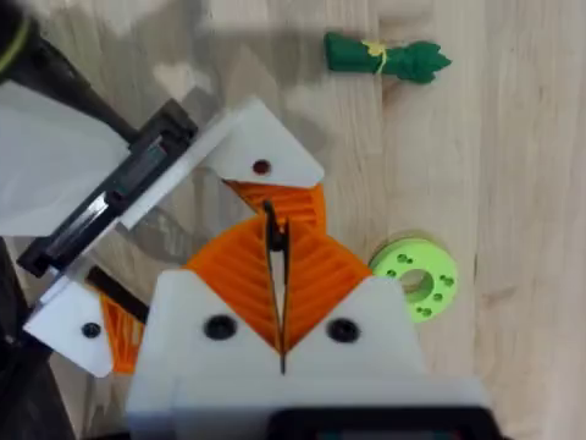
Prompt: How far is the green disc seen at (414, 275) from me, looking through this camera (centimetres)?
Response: I'd say 46.2 centimetres.

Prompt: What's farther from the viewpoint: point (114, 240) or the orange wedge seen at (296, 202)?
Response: Point (114, 240), it's more distant.

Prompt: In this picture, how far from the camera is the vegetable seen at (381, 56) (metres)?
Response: Somewhere near 0.366 metres.

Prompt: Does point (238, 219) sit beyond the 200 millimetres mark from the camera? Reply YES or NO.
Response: YES

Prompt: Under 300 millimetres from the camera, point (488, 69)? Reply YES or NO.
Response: NO

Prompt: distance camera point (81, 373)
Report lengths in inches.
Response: Close to 17.9 inches.

